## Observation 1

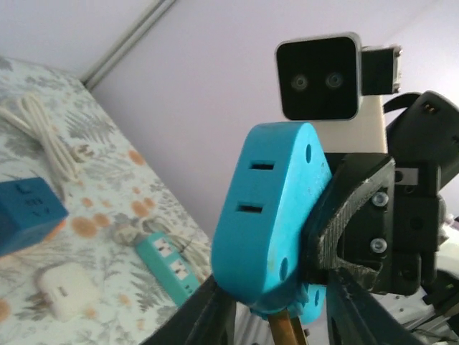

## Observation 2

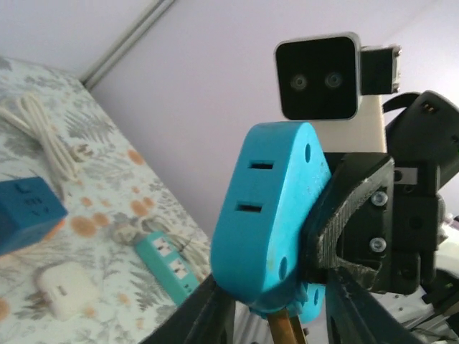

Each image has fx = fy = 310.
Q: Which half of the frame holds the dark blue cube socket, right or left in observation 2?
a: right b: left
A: b: left
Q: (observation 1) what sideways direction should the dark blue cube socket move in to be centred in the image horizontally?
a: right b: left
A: a: right
